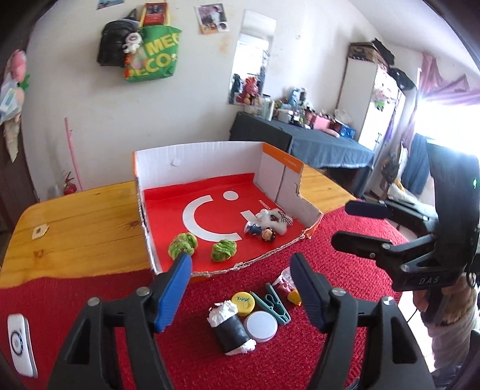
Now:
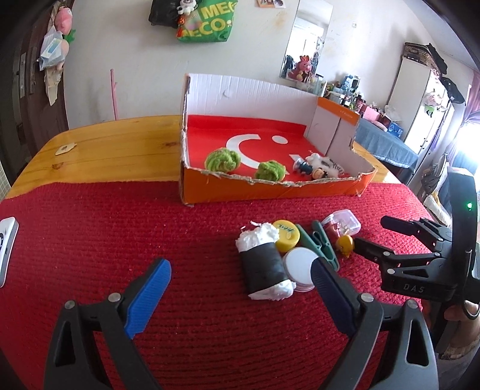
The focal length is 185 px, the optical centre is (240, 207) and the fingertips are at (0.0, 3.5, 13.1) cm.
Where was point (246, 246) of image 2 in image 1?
[215, 323]
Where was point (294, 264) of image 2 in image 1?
[253, 326]
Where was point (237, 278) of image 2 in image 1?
[215, 344]
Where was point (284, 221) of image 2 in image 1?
[241, 293]
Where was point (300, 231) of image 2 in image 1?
[254, 298]
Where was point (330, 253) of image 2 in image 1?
[282, 310]
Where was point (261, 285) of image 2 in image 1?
[232, 346]
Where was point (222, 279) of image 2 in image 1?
[205, 346]
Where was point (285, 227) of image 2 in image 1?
[242, 298]
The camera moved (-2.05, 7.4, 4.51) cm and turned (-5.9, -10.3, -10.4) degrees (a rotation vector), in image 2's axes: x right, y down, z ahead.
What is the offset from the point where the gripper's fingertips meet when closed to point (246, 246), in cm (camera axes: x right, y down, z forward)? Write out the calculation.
Match in image 1: (215, 323)
Lens distortion: too large to triangulate
Depth ≈ 14.4 cm
Right of the camera = (x - centre x) · depth / focal length = (246 - 240) · 14.4 / 185 = 0.5 cm
Down from the camera = (y - centre y) · depth / focal length = (246 - 207) · 14.4 / 185 = 3.0 cm
From the fingertips = (right, down, depth) - fingertips = (0.5, 3.0, 14.4) - (0.0, 3.5, 13.1) = (0.5, -0.5, 1.3) cm
Between the fingers? maybe
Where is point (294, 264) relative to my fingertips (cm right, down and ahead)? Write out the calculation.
Match in image 1: (253, 326)
Lens distortion: too large to triangulate
Depth ≈ 14.7 cm
Right of the camera ≈ 4.5 cm
Down from the camera ≈ 4.8 cm
From the fingertips = (right, down, depth) - fingertips = (4.5, 4.8, 14.7) - (0.0, 3.5, 13.1) = (4.5, 1.3, 1.6) cm
Between the fingers? maybe
